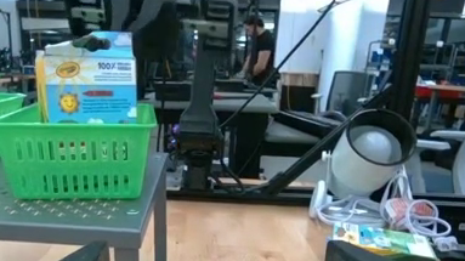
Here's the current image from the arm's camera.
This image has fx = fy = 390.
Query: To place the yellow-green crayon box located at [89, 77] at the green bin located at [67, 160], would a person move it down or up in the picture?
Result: down
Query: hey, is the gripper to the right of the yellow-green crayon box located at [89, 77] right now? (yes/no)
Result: yes
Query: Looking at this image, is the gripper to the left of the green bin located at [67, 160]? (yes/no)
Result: no
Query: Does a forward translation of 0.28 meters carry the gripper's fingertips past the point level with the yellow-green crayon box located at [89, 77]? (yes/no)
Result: yes
